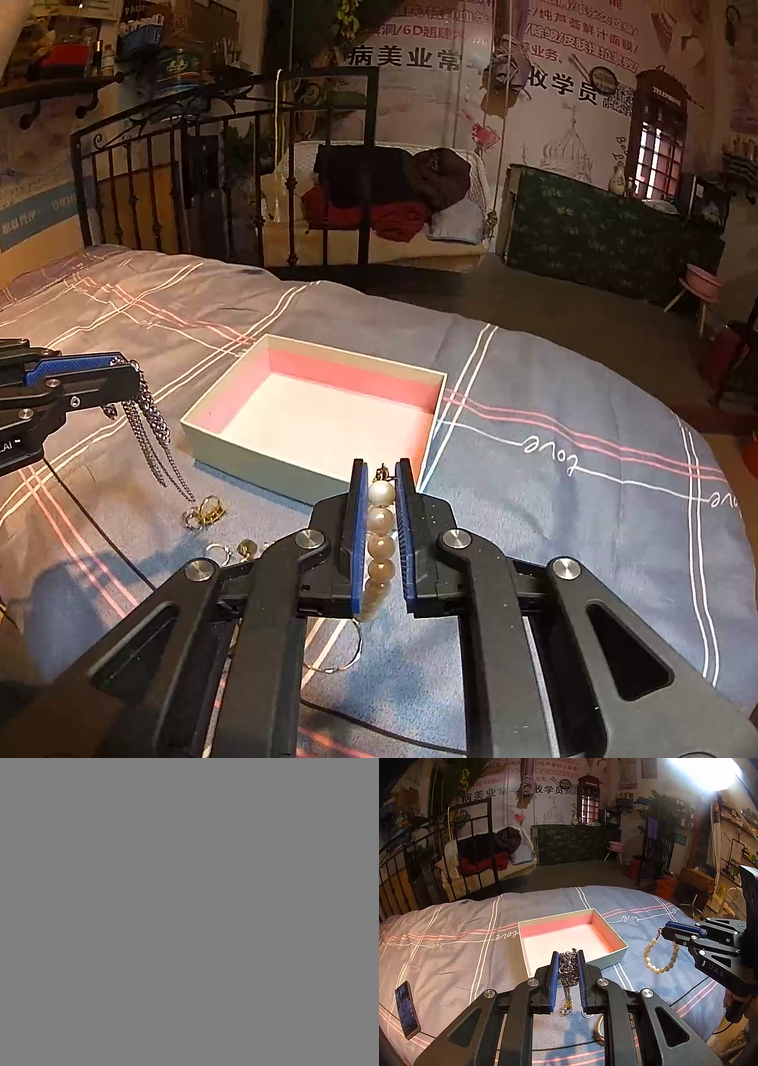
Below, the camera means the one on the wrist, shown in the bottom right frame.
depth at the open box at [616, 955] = 269 millimeters.
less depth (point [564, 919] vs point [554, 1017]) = Point [554, 1017].
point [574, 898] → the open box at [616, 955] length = 287 millimeters.
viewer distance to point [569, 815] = 2447 millimeters.
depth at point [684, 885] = 1708 millimeters.
